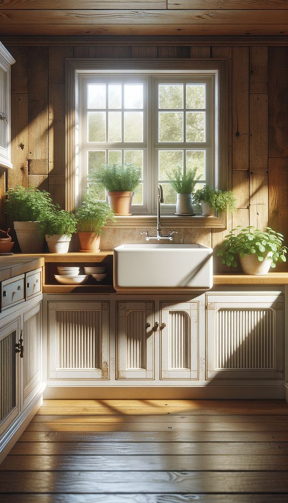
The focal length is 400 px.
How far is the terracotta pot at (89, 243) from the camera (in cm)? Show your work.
Endpoints: (79, 241), (100, 241)
Physical size: about 15.4 cm
Apparent size = 100 - 79 = 21 px
Depth = focal length * physical size / apparent size = 400 * 15.4 / 21 = 293.3 cm
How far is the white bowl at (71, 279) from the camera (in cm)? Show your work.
Endpoints: (54, 277), (88, 277)
Physical size: about 22.5 cm
Apparent size = 88 - 54 = 34 px
Depth = focal length * physical size / apparent size = 400 * 22.5 / 34 = 264.7 cm
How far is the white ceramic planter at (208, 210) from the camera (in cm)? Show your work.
Endpoints: (207, 202), (207, 217)
Physical size: about 11.0 cm
Apparent size = 217 - 202 = 15 px
Depth = focal length * physical size / apparent size = 400 * 11.0 / 15 = 293.3 cm
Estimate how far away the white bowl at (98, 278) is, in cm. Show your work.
Endpoints: (91, 276), (106, 275)
Physical size: about 10.2 cm
Apparent size = sqrt((106 - 91)^2 + (276 - 275)^2) = 15 px
Depth = focal length * physical size / apparent size = 400 * 10.2 / 15 = 272.0 cm
